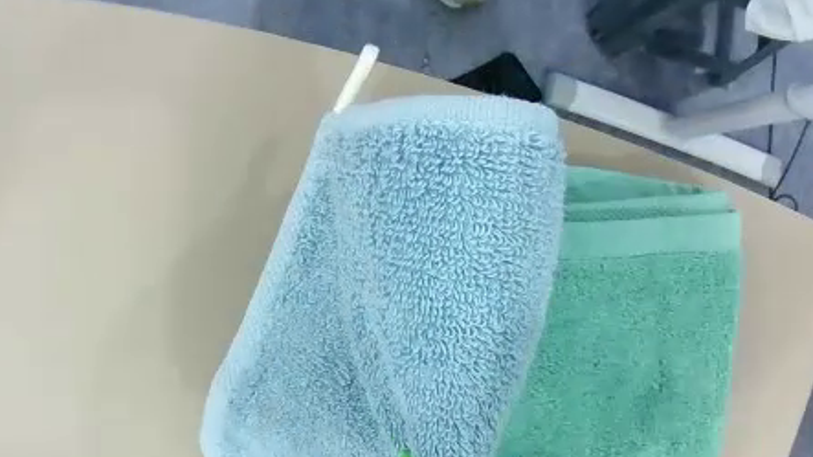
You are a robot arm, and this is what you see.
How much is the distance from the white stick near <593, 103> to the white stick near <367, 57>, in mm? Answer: approximately 932 millimetres
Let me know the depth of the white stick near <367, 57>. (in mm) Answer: approximately 308 millimetres
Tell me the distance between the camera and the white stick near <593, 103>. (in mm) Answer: approximately 1138 millimetres
